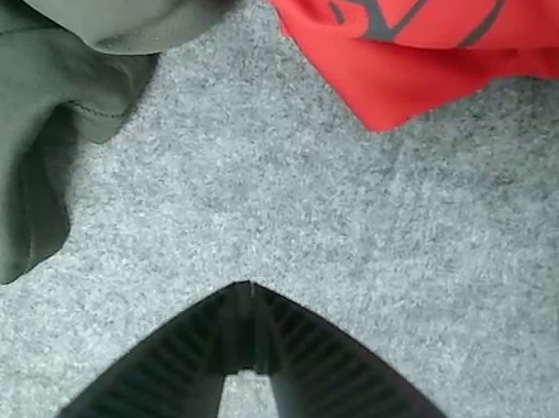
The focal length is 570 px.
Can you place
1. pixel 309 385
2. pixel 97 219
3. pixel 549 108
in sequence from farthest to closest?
pixel 97 219 > pixel 549 108 > pixel 309 385

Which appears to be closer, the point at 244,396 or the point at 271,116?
the point at 271,116

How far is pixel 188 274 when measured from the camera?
0.786 ft

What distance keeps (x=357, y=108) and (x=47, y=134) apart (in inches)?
4.87

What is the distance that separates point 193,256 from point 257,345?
119 mm

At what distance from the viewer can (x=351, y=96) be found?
0.657 feet

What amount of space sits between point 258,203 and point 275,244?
18 millimetres

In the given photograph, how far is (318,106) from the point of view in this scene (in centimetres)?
22.0

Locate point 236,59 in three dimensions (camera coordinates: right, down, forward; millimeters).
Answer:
(-16, -57, 219)

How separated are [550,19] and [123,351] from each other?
204 mm

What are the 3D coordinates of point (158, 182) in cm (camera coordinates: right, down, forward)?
(-4.9, -1.1, 23.2)

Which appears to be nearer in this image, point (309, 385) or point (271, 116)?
point (309, 385)

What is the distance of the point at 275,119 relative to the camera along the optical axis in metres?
0.222

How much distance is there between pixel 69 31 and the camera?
19.4cm

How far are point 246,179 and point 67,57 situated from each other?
0.078 metres

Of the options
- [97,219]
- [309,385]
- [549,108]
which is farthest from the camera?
[97,219]

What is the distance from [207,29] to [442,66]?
0.081m

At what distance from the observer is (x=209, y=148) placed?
0.227m

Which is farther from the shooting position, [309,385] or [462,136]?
[462,136]

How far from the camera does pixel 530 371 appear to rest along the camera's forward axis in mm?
236

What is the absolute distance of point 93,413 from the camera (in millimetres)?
92

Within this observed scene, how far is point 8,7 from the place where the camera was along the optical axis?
0.191 m

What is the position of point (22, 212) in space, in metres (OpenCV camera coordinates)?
(-0.092, 0.001, 0.209)
